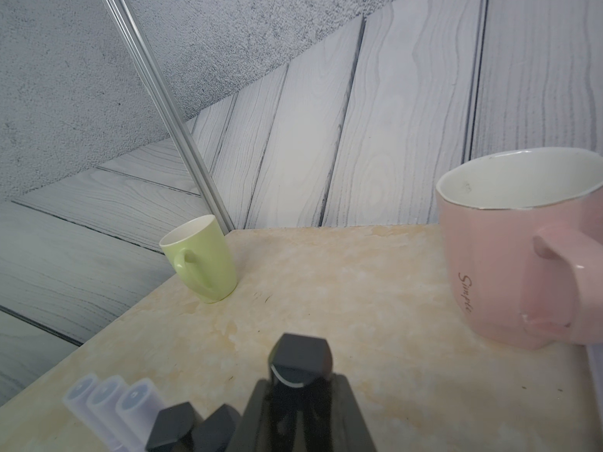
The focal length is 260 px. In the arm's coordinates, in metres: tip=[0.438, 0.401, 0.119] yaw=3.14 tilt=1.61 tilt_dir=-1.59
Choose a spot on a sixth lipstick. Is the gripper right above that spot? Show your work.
Sixth lipstick: at (300, 360)
Spot straight below the gripper: (295, 384)
Gap right in the picture ≈ 0.007 m
Gap up in the picture ≈ -0.005 m (measured parallel to the ground, though from here the point appears above the landing spot)
Picture right, in the arm's axes = (cos(yaw), sin(yaw)) = (cos(3.14), sin(3.14)) = (-1.000, 0.002)
Picture up, in the arm's axes = (-sin(yaw), cos(yaw)) = (-0.002, -1.000)
Move = gap right · picture right + gap up · picture up = 0.007 · (-1.000, 0.002) + (-0.005) · (-0.002, -1.000) = (-0.007, 0.005) m
Target = tip + move = (0.438, 0.401) + (-0.007, 0.005) = (0.431, 0.406) m
Distance to move = √((-0.007)² + 0.005²) = 0.009 m
Lined up (within 0.02 m)? 0.009 < 0.02, so yes
